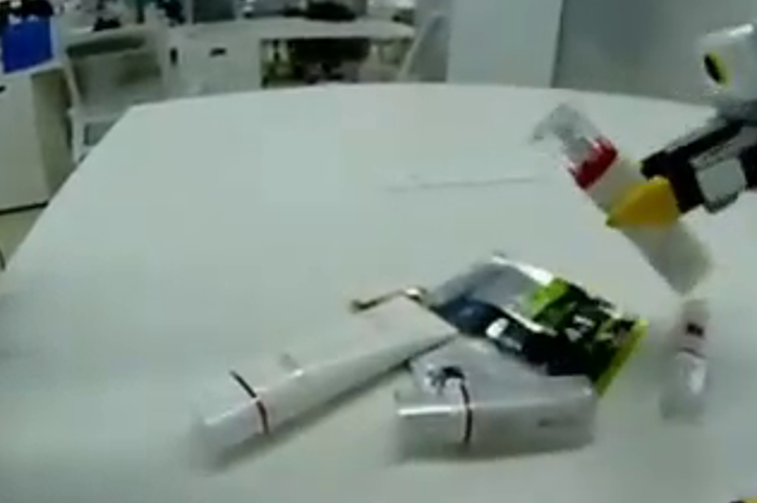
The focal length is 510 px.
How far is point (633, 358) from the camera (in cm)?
36.9
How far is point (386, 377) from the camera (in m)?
0.338
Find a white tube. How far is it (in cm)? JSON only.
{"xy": [262, 394], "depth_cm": 27.8}
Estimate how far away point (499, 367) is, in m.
0.348
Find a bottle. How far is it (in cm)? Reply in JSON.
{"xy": [602, 173], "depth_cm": 32.2}
